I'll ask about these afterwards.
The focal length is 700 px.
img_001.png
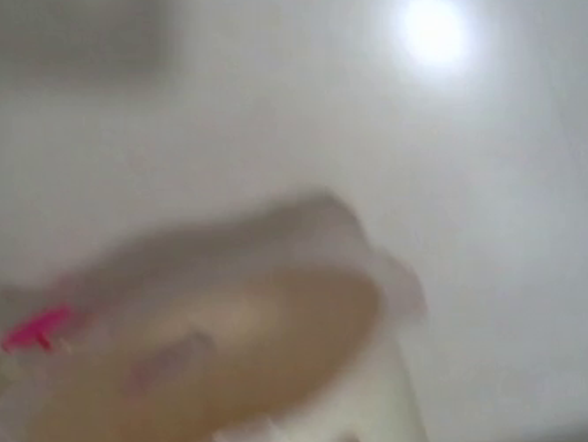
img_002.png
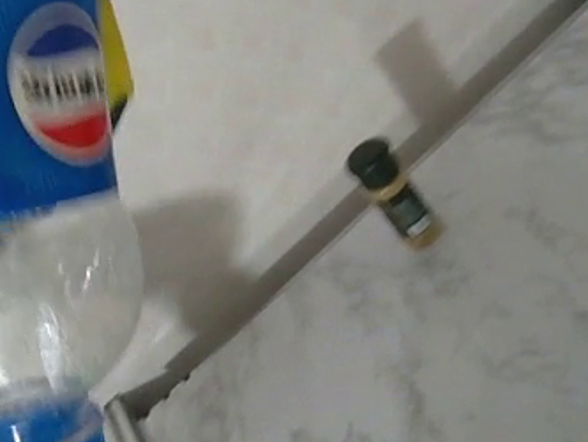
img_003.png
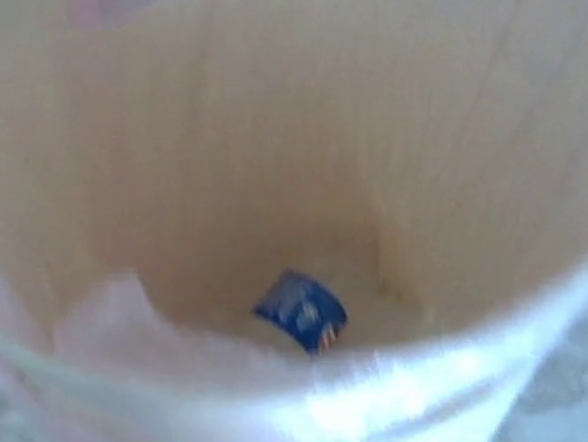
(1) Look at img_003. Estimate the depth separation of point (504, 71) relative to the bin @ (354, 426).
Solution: About 15.5 centimeters
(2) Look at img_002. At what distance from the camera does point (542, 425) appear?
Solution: About 45.1 centimeters
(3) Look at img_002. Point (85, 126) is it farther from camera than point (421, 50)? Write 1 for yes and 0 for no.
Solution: 0
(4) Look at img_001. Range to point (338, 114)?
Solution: About 60.9 centimeters
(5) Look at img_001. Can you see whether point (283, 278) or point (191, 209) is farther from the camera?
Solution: Point (191, 209)
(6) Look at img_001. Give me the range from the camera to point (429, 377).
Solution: About 68.7 centimeters
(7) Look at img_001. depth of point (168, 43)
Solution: About 59.5 centimeters
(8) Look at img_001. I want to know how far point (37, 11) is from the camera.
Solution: About 59.0 centimeters
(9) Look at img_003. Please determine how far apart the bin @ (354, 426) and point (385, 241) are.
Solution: About 30.8 centimeters
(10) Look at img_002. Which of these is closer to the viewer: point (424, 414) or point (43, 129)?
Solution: Point (43, 129)
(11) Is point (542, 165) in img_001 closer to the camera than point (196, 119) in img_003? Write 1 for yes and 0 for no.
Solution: 0
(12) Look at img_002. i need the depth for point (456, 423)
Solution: About 48.6 centimeters
